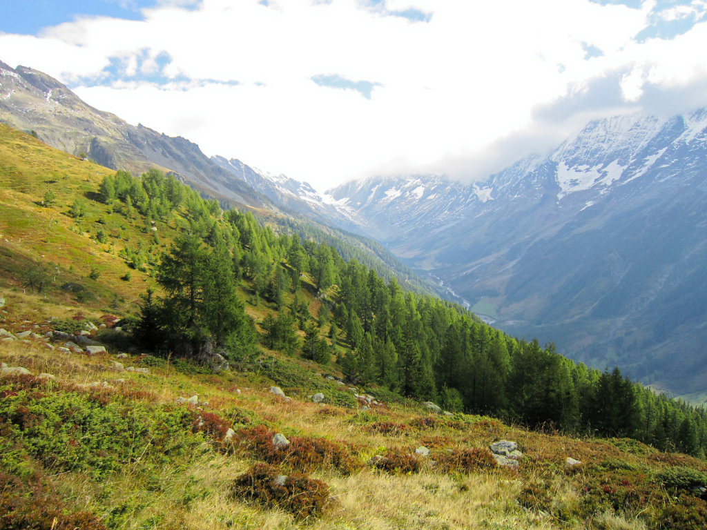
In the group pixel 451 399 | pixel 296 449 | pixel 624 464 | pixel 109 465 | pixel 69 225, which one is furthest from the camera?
pixel 69 225

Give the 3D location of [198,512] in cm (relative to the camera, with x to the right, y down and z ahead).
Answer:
(-265, 424, 554)

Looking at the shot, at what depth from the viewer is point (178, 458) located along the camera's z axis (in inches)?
289

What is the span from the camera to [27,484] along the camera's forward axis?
4984 millimetres

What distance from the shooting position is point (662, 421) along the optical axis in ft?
221

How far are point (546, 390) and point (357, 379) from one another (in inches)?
867

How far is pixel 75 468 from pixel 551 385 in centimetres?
4320

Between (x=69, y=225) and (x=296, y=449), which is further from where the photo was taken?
(x=69, y=225)

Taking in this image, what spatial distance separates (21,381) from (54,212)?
7531 centimetres

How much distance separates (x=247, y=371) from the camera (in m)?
26.0

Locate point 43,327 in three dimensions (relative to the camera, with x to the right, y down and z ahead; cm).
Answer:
(-2130, 430, 2225)

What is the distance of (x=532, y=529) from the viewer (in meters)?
6.93

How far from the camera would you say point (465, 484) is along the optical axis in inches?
357

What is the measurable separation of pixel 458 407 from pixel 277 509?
3803 cm

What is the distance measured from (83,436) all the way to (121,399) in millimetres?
3185

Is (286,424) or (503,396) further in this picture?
(503,396)

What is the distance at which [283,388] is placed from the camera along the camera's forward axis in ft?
80.5

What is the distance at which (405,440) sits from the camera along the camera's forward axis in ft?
45.5

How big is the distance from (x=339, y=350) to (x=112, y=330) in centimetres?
4815

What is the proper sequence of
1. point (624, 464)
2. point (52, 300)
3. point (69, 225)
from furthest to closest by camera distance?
point (69, 225) > point (52, 300) > point (624, 464)

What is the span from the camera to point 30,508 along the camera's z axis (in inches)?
172

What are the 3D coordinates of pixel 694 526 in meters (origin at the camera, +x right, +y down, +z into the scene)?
(7.30, 5.62, 6.93)

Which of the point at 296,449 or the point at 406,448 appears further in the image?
the point at 406,448
